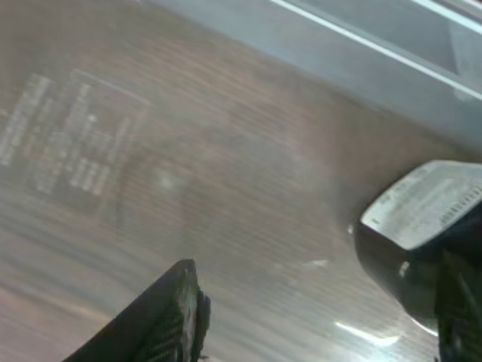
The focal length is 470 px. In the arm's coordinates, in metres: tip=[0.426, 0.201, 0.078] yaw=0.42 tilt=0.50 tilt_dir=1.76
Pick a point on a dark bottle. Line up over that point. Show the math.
Dark bottle: at (468, 210)
Going straight down, the gripper lands at: (271, 217)
Error right in the image ≈ 0.047 m
Error up in the image ≈ 0.011 m
Image right, in the arm's axes = (cos(yaw), sin(yaw)) = (cos(0.42), sin(0.42)) = (0.913, 0.408)
Image up, in the arm's axes = (-sin(yaw), cos(yaw)) = (-0.408, 0.913)
Move = error right * image right + error up * image up = 0.047 * (0.913, 0.408) + 0.011 * (-0.408, 0.913) = (0.038, 0.029) m
Goal = tip + move = (0.426, 0.201) + (0.038, 0.029) = (0.464, 0.230) m
Length of the move = sqrt(0.038^2 + 0.029^2) = 0.048 m
Lined up already (within 0.02 m)? 0.048 >= 0.02, so no
